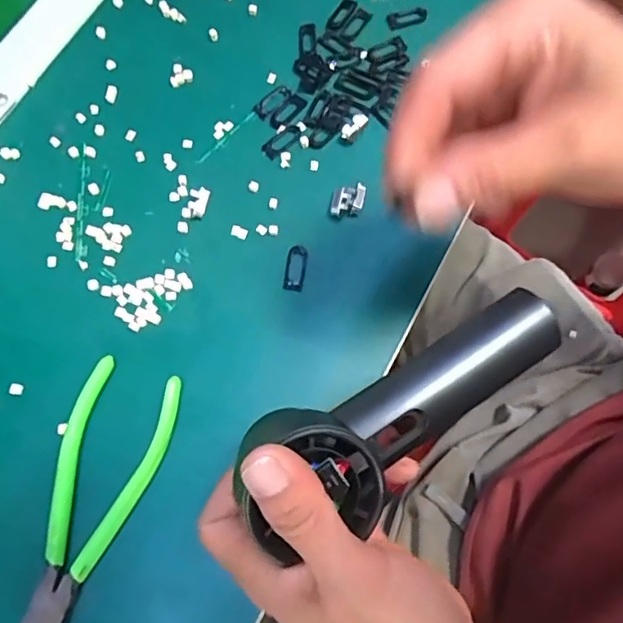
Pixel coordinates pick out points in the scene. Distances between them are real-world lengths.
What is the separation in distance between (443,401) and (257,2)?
312 millimetres

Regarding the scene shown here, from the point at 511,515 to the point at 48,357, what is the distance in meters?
0.324

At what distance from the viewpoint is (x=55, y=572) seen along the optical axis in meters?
0.281

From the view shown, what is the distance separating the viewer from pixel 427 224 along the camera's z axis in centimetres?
20.9

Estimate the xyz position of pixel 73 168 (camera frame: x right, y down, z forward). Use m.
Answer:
(-0.153, -0.092, 0.357)

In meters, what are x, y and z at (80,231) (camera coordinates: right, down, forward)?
(-0.144, -0.050, 0.345)

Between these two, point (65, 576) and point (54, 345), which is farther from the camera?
point (54, 345)

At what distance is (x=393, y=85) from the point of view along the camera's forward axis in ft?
1.221

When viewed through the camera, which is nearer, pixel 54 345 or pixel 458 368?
pixel 458 368

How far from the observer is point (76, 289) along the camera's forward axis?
333 millimetres

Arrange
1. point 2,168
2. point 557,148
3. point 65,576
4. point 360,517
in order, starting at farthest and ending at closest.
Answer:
point 2,168 > point 65,576 > point 360,517 > point 557,148

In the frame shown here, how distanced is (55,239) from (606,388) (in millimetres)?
416

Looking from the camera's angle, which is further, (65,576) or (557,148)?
(65,576)

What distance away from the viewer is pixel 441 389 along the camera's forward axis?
248mm

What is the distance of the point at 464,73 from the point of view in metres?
0.191

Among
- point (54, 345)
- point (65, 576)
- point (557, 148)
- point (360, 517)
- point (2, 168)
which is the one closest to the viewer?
point (557, 148)

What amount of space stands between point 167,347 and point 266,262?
7.8 cm

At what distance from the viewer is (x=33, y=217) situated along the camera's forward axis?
1.138ft

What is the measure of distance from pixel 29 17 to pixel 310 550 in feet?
1.315

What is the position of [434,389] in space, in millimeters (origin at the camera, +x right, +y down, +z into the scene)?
(55, 35, 247)

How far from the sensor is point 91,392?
31.1 centimetres

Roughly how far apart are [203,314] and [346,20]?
0.232 meters

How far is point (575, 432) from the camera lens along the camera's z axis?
0.411 meters
